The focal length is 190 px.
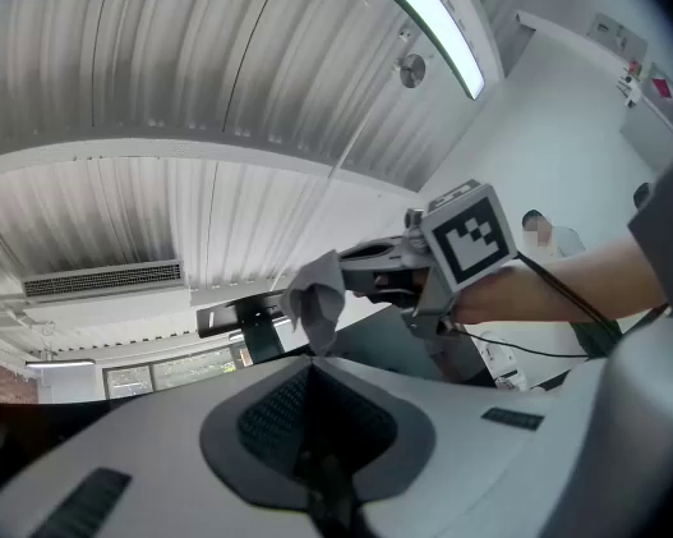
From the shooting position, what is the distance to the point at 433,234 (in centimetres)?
14.0

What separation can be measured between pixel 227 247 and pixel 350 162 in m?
1.618

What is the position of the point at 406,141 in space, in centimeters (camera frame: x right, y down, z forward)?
(83.8, -143.8, 191.0)

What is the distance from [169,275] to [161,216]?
1.894 ft

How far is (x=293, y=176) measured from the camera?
1.629 meters

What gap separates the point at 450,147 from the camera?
230.0cm

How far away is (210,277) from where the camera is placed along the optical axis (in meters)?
2.214

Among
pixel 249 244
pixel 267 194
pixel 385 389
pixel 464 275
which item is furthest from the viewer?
pixel 249 244

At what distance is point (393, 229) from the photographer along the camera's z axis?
3.139 metres

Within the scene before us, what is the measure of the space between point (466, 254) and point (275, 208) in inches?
77.19

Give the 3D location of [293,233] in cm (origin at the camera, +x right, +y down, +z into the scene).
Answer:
(-54.1, -45.0, 233.4)

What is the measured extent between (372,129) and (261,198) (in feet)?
4.115

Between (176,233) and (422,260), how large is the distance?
6.580 ft

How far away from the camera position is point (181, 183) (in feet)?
3.596

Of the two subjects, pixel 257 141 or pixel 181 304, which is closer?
pixel 257 141

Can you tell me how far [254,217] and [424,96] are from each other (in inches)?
83.83

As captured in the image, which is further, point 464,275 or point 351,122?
point 351,122

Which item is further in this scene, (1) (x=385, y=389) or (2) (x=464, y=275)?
(2) (x=464, y=275)

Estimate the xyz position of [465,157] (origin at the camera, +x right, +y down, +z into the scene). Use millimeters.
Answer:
(1728, -1413, 2095)

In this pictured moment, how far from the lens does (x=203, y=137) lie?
2.727ft

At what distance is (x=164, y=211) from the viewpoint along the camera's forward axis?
1165 millimetres

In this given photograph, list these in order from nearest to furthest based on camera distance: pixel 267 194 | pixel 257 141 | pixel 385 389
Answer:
pixel 385 389, pixel 257 141, pixel 267 194

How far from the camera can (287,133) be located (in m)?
1.187
